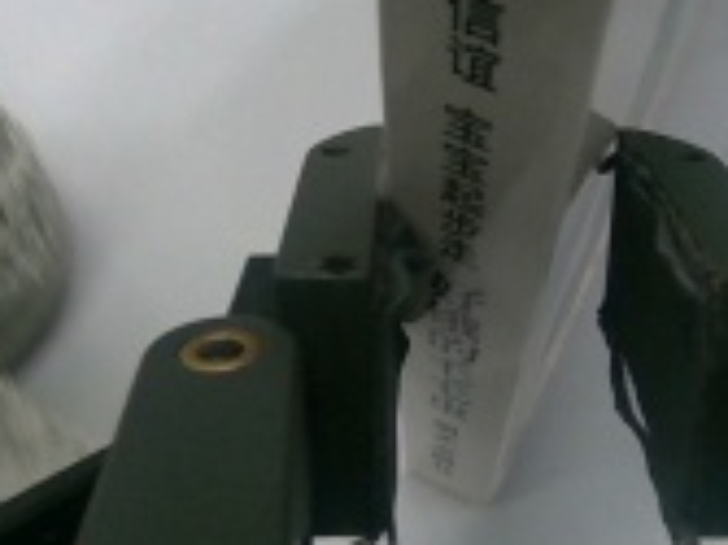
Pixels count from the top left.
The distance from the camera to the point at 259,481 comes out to 6 centimetres.
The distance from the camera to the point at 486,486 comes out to 15 centimetres.
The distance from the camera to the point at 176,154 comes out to 20 centimetres.
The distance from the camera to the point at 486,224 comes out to 9 centimetres.
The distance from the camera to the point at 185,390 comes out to 7 centimetres.
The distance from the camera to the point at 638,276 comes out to 9 centimetres.
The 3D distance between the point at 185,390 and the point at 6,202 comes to 10 centimetres.
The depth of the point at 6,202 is 16 centimetres.
